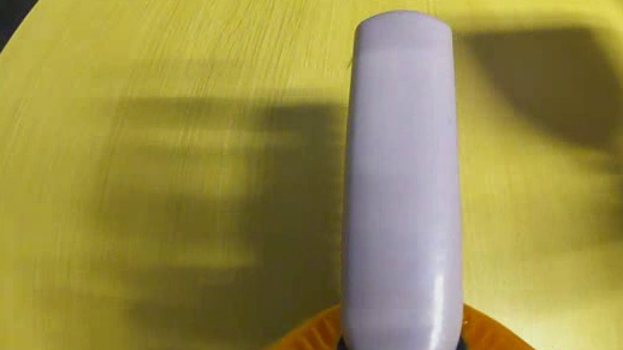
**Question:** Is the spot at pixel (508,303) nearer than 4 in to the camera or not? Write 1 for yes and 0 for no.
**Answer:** 0

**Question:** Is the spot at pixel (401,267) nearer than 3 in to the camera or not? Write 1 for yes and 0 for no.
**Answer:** 0

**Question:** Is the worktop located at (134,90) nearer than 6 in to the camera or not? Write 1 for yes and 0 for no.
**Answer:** 0

